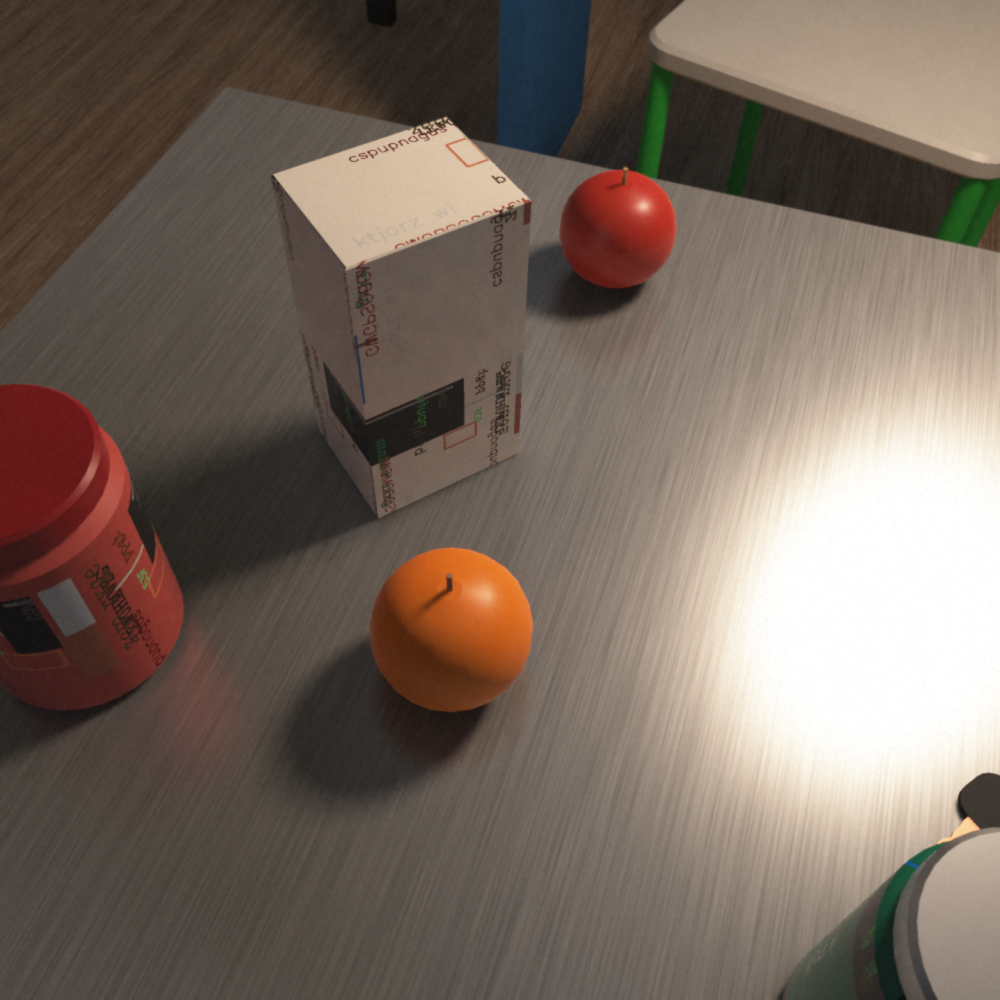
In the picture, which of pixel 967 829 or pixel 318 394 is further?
pixel 318 394

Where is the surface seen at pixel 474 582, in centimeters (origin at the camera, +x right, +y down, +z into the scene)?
(-1.0, 3.4, 40.9)

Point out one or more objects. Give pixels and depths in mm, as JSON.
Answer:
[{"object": "box", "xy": [410, 307], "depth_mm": 410}]

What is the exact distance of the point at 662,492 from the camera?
51.8 cm

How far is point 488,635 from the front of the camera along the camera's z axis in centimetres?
40.1

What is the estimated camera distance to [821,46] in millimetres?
1170

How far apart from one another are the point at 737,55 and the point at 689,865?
1016 mm

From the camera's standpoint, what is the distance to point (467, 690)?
0.406 metres

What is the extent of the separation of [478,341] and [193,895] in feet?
0.843

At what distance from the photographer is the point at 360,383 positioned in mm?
426

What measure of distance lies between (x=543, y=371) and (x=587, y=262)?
7.0 centimetres

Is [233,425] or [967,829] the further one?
[233,425]

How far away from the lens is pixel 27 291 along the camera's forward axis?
5.145ft

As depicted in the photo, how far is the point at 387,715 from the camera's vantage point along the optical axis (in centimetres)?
44.1

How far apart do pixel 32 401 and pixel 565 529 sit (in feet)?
0.813

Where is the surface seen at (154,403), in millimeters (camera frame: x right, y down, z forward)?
(-188, -53, 549)

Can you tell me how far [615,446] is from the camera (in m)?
0.536

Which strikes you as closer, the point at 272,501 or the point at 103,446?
the point at 103,446
